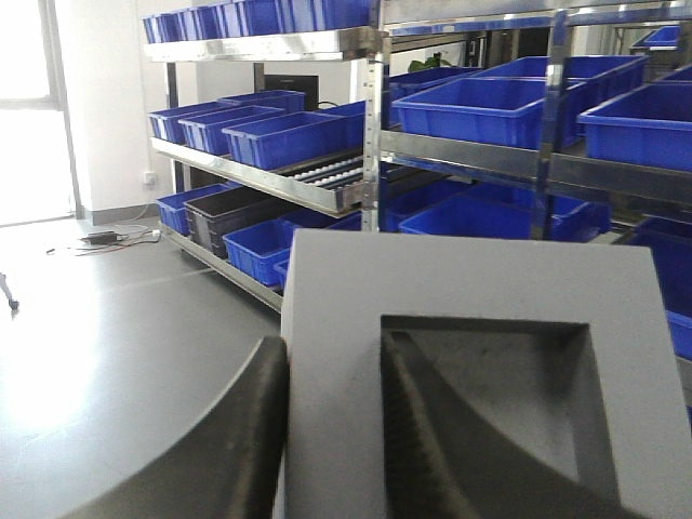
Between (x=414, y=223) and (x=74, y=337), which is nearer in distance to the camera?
(x=414, y=223)

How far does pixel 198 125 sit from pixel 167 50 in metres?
0.53

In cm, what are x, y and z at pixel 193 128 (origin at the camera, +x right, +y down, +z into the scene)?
(-72.3, -55.5, 274.1)

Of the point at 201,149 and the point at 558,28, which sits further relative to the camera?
the point at 201,149

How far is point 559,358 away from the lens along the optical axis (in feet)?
0.51

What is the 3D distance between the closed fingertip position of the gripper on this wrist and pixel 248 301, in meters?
2.78

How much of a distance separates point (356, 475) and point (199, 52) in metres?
2.70

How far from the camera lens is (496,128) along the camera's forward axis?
1477 millimetres

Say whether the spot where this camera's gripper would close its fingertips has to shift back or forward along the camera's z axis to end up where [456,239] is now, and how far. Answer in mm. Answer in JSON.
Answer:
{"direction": "forward", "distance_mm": 21}

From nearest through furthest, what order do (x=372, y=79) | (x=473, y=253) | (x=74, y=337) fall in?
(x=473, y=253) < (x=372, y=79) < (x=74, y=337)

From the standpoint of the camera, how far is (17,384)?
83.29 inches

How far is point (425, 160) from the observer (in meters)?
1.73

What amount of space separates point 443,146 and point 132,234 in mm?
2880

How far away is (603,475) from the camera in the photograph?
118 mm

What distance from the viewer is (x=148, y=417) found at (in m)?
1.93

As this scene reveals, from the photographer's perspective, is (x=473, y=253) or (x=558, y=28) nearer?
(x=473, y=253)

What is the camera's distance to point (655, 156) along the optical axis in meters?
1.16

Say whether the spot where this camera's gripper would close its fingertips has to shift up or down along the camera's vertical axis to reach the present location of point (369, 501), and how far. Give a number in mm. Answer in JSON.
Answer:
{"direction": "down", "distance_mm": 19}

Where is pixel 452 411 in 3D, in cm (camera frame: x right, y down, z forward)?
(1.9, 2.8, 8.5)

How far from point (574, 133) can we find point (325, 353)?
1467 mm

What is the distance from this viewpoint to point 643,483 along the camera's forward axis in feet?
0.37

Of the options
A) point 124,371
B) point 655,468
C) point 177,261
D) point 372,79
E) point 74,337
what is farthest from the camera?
point 177,261

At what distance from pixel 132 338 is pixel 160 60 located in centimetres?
153.7

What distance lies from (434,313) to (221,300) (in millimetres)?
2830

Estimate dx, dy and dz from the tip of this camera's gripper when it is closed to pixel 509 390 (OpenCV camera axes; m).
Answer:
(0.048, 0.012, 0.026)

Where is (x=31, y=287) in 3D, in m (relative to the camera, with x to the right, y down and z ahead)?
(-1.684, 0.281, 3.000)

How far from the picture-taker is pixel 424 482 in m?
0.08
